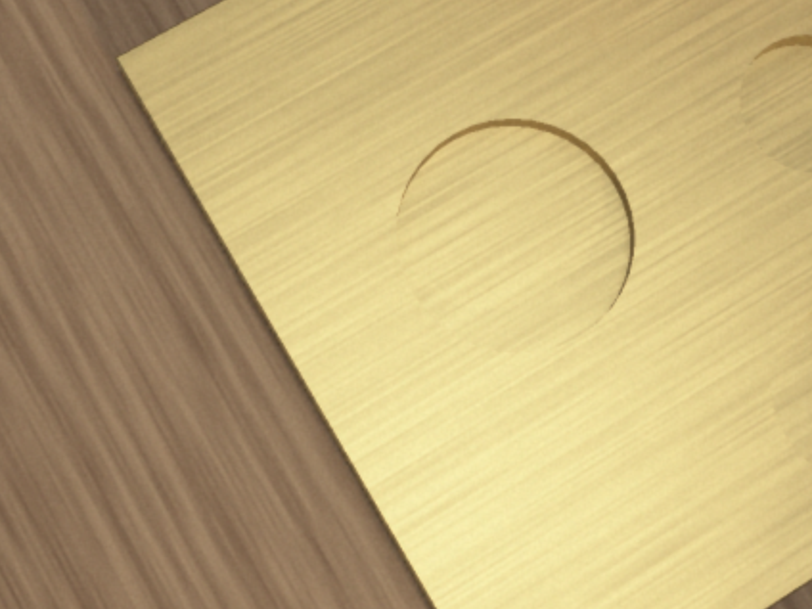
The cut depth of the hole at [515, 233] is 0.2 inches.
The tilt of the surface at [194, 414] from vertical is 90 deg.
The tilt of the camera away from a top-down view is 10 deg.
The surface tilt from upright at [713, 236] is 90 deg.
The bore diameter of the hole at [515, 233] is 1.6 inches.
